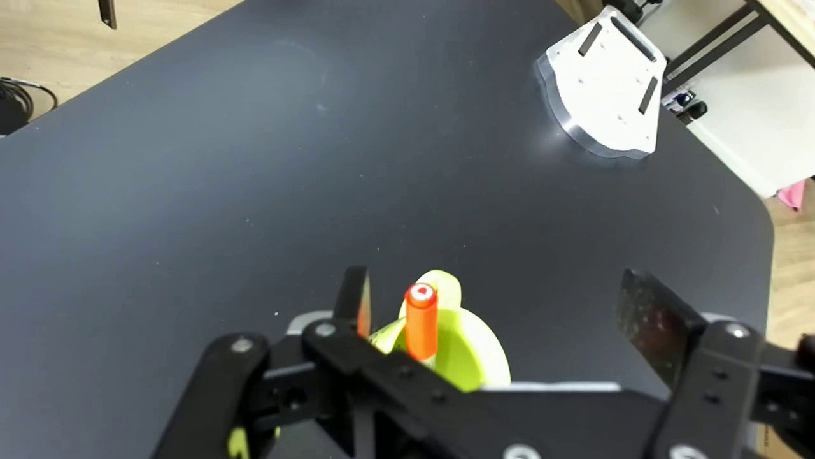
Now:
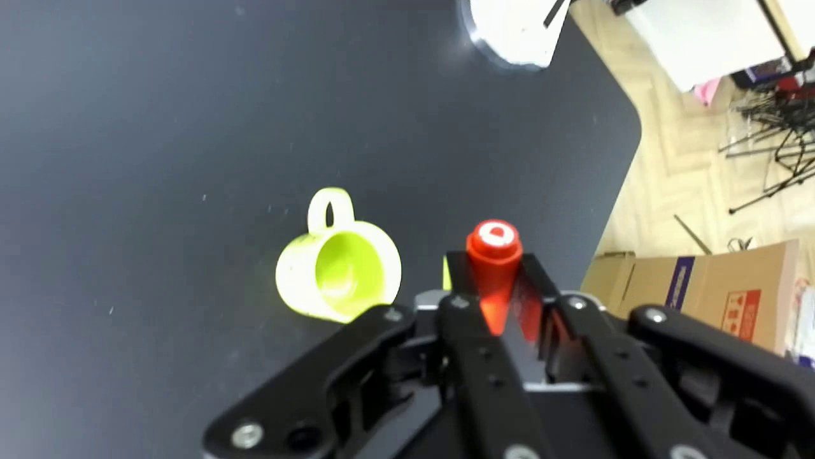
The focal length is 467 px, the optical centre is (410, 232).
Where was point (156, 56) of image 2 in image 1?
[227, 150]
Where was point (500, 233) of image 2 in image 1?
moved
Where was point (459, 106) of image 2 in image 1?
[561, 198]
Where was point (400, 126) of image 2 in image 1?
[498, 221]
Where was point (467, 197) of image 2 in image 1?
[587, 304]
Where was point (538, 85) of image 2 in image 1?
[645, 175]
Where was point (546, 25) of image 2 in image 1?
[642, 112]
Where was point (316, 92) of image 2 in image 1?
[401, 186]
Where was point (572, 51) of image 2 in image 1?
[674, 139]
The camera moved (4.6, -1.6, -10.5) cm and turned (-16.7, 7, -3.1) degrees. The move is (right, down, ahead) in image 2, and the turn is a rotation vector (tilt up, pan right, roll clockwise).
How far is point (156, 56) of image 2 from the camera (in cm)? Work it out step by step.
Same point in image 1: (227, 150)
Lens distortion: small
Corrected for the turn = (227, 150) rotated by (16.7, -7, 3.1) degrees = (142, -27)
Parallax in y = -27 - 56 = -83 px
Pixels from centre = -27 - 232 = -259 px
Depth = (focal length · move down - pixels from centre · move ahead) / parallax = (467 · (-1.6) - (-259) · (-10.5)) / (-83) = (-747.2 - 2719.5) / (-83) = -3466.7 / (-83) = 41.8 cm
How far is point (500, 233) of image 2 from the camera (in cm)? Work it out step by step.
Same point in image 1: it moved, so can't triangulate
Depth ≈ 16.5 cm
